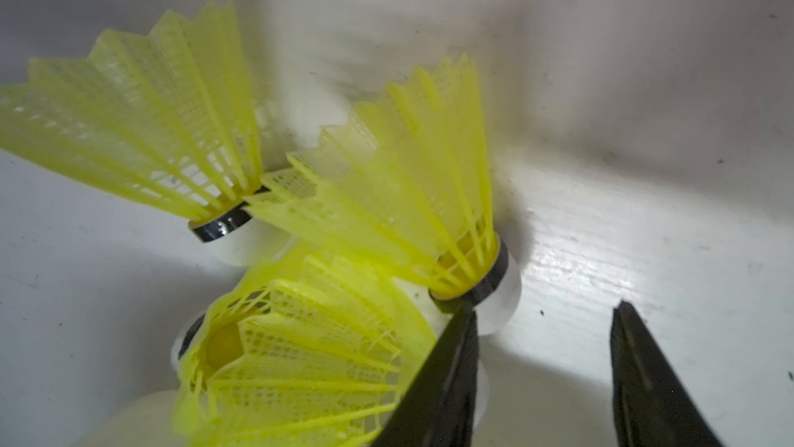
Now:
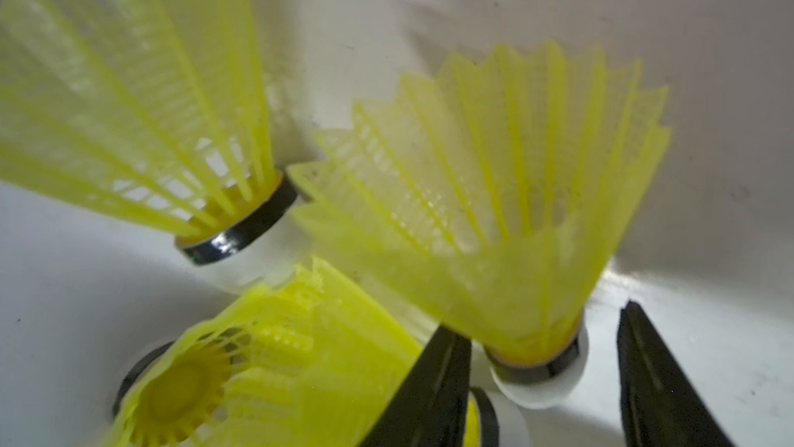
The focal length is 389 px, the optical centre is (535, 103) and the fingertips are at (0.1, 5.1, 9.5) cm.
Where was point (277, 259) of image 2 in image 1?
[268, 233]
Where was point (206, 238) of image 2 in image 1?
[213, 218]
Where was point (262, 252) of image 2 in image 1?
[256, 228]
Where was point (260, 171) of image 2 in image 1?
[249, 170]
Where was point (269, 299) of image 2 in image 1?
[273, 266]
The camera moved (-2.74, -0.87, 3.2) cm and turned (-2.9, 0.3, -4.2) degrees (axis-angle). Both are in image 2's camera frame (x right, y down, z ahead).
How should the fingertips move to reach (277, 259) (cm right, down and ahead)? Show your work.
Match in image 1: (268, 233)
Lens distortion: small
With the camera's turn undone = (268, 233) rotated by (2.9, -0.3, 4.2) degrees = (261, 192)
Parallax in y = 192 - 259 = -67 px
Pixels from centre = 192 - 103 = 89 px
Depth = (focal length · move down - pixels from centre · move ahead) / parallax = (389 · (-0.87) - 89 · 3.2) / (-67) = (-338.43 - 284.8) / (-67) = -623.23 / (-67) = 9.3 cm
Right of the camera ≈ -6.2 cm
Down from the camera ≈ 3.5 cm
From the fingertips = (right, down, depth) - fingertips = (-6.2, 3.5, 9.3) - (0.1, 5.1, 9.5) = (-6.3, -1.6, -0.2) cm
Would closing now pinch that exact spot? no
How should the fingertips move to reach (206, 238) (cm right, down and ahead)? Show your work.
Match in image 1: (213, 218)
Lens distortion: small
With the camera's turn undone = (213, 218) rotated by (2.9, -0.3, 4.2) degrees = (207, 174)
Parallax in y = 174 - 238 = -64 px
Pixels from centre = 174 - 103 = 71 px
Depth = (focal length · move down - pixels from centre · move ahead) / parallax = (389 · (-0.87) - 71 · 3.2) / (-64) = (-338.43 - 227.2) / (-64) = -565.63 / (-64) = 8.8 cm
Right of the camera ≈ -7.5 cm
Down from the camera ≈ 2.9 cm
From the fingertips = (right, down, depth) - fingertips = (-7.5, 2.9, 8.8) - (0.1, 5.1, 9.5) = (-7.6, -2.2, -0.7) cm
Would closing now pinch that exact spot? no
